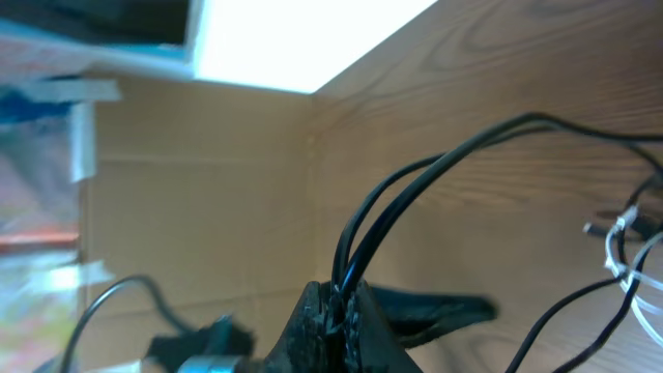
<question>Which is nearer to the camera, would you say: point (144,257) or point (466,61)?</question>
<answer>point (466,61)</answer>
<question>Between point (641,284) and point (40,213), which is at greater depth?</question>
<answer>point (40,213)</answer>
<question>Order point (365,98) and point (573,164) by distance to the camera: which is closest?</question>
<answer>point (573,164)</answer>
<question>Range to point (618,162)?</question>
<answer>13.4 inches</answer>
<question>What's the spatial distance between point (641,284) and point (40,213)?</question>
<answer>40.3 inches</answer>
